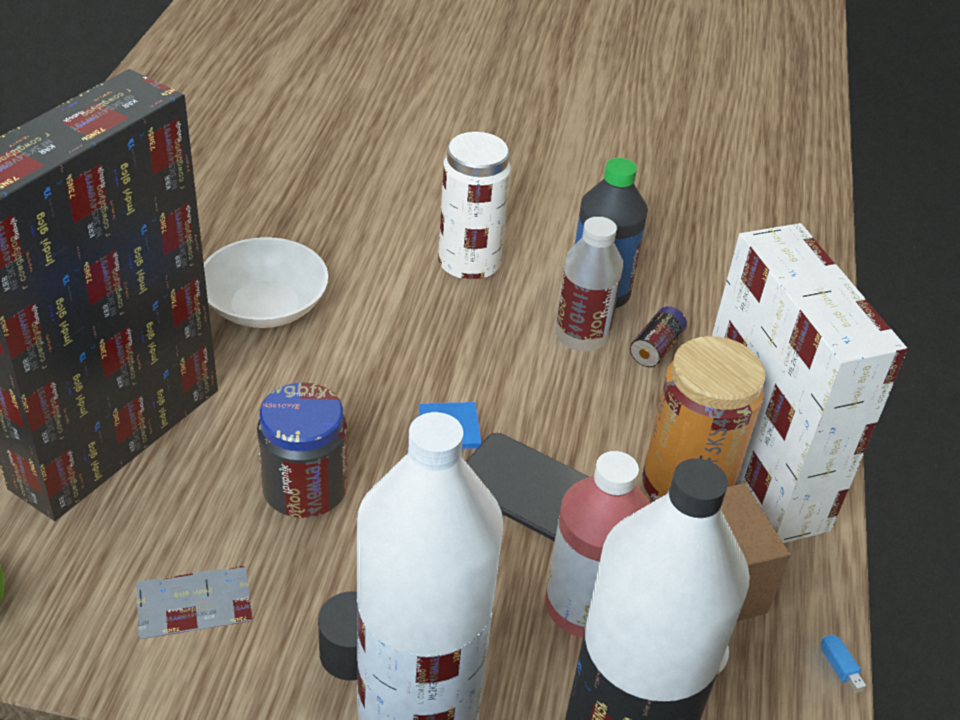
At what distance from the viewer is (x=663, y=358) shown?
1.199 m

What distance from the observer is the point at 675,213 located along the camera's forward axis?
1.377m

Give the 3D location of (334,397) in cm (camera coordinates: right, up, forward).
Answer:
(-11.9, -3.1, 99.3)

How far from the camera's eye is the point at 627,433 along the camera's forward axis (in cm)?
112.2

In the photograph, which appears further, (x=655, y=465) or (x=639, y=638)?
(x=655, y=465)

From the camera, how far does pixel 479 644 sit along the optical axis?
2.561 feet

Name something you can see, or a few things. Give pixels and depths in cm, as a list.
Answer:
- bottle (590, 287): 114.3 cm
- bowl (264, 281): 123.7 cm

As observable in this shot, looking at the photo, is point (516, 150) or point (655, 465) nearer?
point (655, 465)

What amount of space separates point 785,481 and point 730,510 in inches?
2.63

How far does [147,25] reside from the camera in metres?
3.008

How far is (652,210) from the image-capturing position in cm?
137.8

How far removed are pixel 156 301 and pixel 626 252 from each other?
462mm

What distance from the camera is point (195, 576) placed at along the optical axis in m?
0.973

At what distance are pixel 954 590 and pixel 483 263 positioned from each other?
109.2 cm

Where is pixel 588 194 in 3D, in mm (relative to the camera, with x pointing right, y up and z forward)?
(106, 162, 1193)

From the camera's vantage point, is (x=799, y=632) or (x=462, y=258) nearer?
(x=799, y=632)

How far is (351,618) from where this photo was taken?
2.960 ft

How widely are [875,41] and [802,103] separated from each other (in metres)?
1.822
